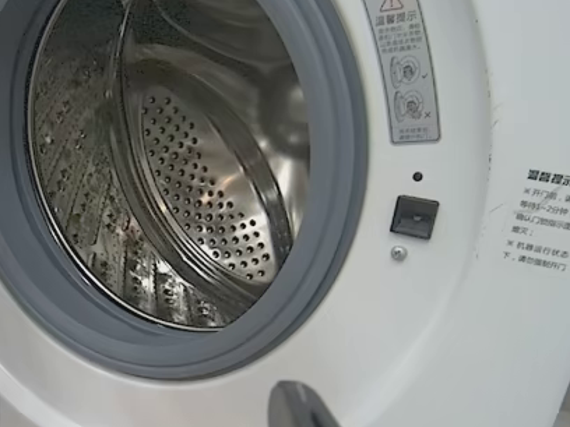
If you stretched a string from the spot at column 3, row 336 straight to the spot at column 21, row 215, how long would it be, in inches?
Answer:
The direct distance between the spot at column 3, row 336 and the spot at column 21, row 215 works out to 4.3 in.
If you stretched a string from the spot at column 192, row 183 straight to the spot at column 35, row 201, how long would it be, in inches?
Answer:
The direct distance between the spot at column 192, row 183 and the spot at column 35, row 201 works out to 9.7 in.
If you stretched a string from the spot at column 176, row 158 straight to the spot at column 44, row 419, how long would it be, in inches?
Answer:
The direct distance between the spot at column 176, row 158 and the spot at column 44, row 419 works out to 14.1 in.
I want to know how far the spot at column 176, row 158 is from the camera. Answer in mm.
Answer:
From the lens, the spot at column 176, row 158 is about 801 mm away.
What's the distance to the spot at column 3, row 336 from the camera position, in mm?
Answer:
Seen from the camera, the spot at column 3, row 336 lies at a depth of 556 mm.
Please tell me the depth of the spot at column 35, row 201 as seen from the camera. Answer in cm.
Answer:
The camera sees the spot at column 35, row 201 at a depth of 58.6 cm.
